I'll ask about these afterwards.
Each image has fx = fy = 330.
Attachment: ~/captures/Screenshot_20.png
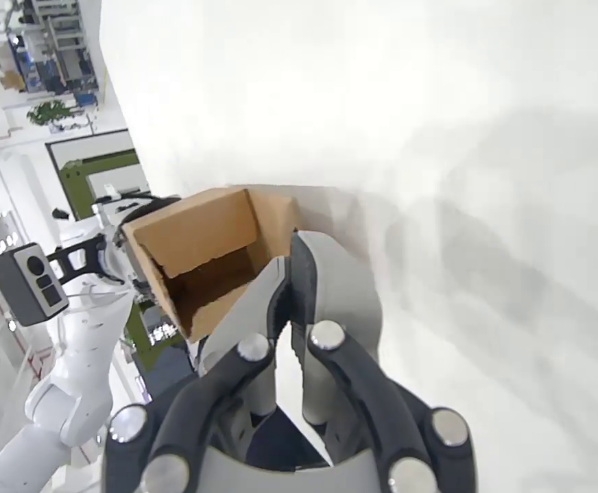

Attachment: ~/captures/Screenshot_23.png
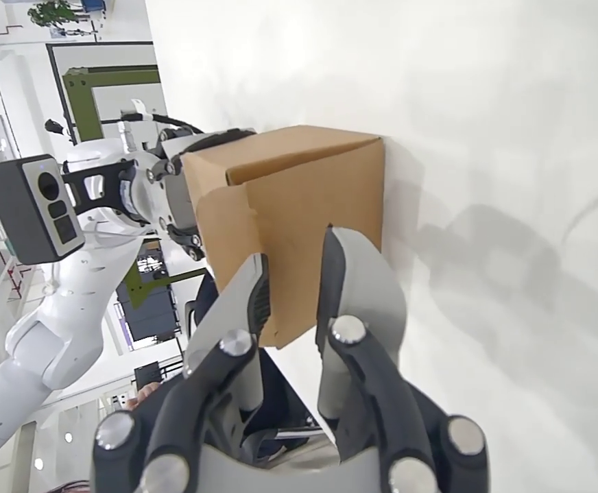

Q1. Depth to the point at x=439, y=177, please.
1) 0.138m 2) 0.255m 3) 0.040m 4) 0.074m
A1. 1

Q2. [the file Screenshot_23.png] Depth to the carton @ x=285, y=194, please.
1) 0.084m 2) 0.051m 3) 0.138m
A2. 3

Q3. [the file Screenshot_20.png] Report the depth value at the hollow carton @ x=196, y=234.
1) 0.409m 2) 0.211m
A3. 2

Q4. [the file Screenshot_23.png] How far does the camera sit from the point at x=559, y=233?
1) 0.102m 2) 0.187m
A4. 1

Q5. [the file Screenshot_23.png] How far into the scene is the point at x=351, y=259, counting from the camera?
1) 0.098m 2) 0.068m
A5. 1

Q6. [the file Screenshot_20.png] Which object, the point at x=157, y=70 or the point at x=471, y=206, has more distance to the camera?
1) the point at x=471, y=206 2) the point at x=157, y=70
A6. 2

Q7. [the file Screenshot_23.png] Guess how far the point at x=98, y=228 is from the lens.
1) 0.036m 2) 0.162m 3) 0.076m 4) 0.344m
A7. 4

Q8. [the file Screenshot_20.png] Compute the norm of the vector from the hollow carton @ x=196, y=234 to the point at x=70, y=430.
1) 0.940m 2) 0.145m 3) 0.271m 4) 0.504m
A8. 4

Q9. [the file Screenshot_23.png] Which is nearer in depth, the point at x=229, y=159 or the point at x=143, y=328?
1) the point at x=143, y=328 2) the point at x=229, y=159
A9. 2

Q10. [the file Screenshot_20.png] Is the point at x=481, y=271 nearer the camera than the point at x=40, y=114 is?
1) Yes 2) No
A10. 1

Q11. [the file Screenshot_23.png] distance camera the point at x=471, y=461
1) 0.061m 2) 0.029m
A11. 1

